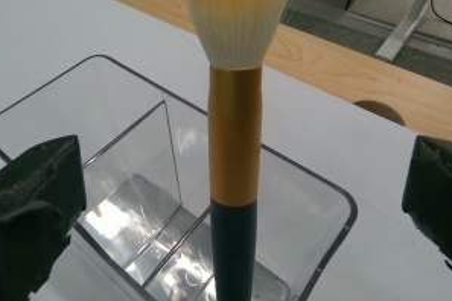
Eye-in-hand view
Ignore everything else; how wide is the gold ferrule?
0.016 meters

